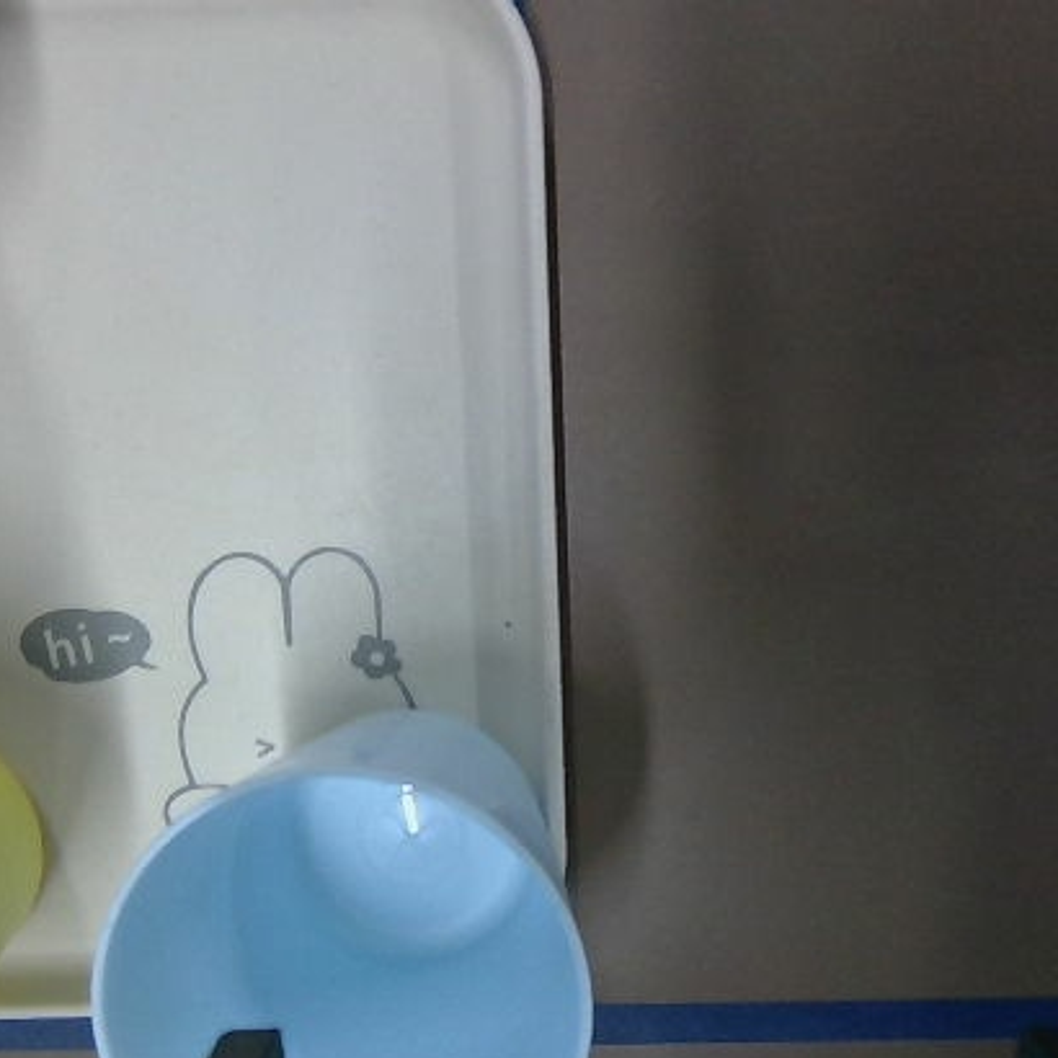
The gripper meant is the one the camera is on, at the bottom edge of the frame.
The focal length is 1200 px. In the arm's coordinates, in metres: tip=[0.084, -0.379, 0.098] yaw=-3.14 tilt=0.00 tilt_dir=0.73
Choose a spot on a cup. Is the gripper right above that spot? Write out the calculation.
Cup: at (365, 901)
Going straight down, the gripper lands at: (630, 825)
Gap right in the image ≈ -0.059 m
Gap up in the image ≈ -0.016 m
Image right, in the arm's axes = (cos(yaw), sin(yaw)) = (cos(-3.14), sin(-3.14)) = (-1.000, -0.002)
Image up, in the arm's axes = (-sin(yaw), cos(yaw)) = (0.002, -1.000)
Move = gap right × image right + gap up × image up = -0.059 × (-1.000, -0.002) + (-0.016) × (0.002, -1.000) = (0.059, 0.016) m
Goal = tip + move = (0.084, -0.379) + (0.059, 0.016) = (0.143, -0.363) m
Distance to move = √(0.059² + 0.016²) = 0.061 m
Lined up (within 0.02 m)? 0.061 ≥ 0.02, so no
